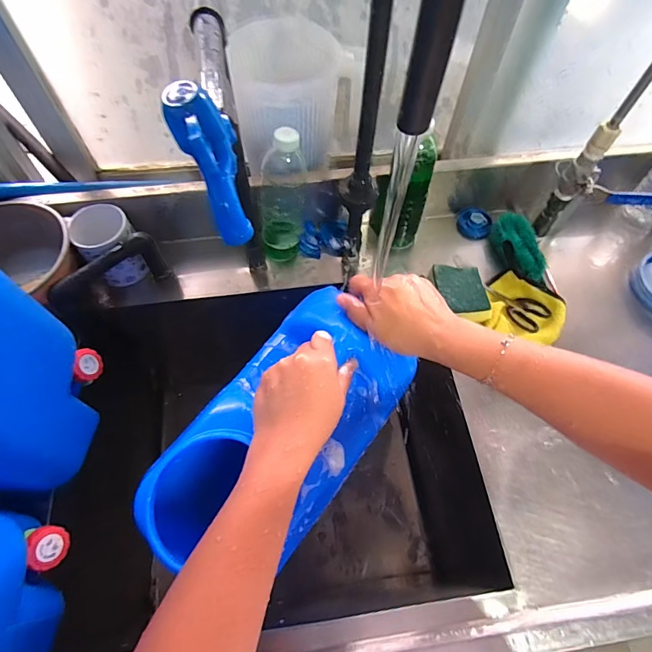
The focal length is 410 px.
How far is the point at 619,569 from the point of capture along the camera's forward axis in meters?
0.46

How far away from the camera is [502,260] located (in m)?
0.64

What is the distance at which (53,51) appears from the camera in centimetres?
55.1

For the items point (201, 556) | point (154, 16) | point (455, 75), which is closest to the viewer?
point (201, 556)

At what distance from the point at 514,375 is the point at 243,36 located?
547 mm

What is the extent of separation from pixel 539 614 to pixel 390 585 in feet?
1.25

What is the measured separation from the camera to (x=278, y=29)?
0.54 metres

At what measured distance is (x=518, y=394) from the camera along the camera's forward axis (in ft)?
1.14

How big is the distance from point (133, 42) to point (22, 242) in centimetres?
32.4

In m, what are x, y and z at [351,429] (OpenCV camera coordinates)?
(0.027, 0.112, 0.442)

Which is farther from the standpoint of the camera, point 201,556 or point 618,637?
point 618,637

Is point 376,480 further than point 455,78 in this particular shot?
Yes

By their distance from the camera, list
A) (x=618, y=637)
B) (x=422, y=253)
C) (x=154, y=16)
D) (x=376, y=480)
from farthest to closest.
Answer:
(x=422, y=253) → (x=376, y=480) → (x=154, y=16) → (x=618, y=637)

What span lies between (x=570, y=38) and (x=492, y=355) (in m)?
0.52

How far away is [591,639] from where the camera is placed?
42.4cm

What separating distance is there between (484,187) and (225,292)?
45.4cm

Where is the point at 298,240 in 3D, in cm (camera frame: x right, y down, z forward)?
(-4.3, -13.4, 64.1)

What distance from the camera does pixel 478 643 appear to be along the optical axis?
0.43 metres

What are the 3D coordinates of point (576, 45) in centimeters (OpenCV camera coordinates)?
(35.7, -39.9, 58.0)

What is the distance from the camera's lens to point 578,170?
54.4 cm

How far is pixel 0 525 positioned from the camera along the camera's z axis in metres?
0.33

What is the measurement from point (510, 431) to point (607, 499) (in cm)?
12.8
